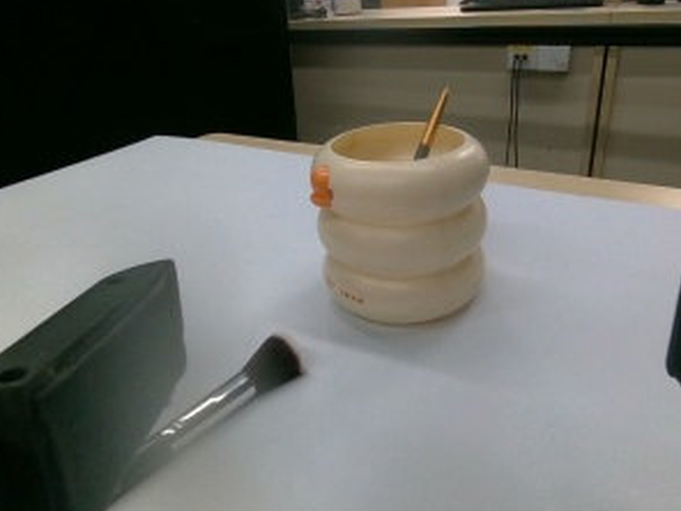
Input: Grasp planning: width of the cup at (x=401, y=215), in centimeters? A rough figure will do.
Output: 10 centimeters
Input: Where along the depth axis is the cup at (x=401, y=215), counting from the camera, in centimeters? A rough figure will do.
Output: 26 centimeters
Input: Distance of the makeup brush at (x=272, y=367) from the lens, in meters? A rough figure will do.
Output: 0.25 meters
